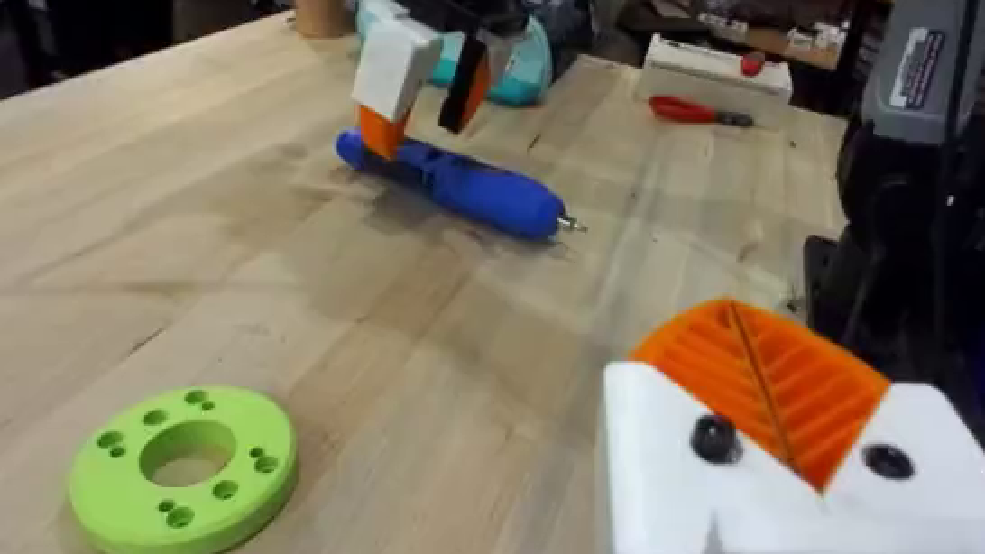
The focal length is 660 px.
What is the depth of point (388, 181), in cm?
55.8
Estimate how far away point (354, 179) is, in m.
0.552
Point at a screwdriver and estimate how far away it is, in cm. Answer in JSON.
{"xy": [491, 195], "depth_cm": 50.0}
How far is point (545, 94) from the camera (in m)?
0.782
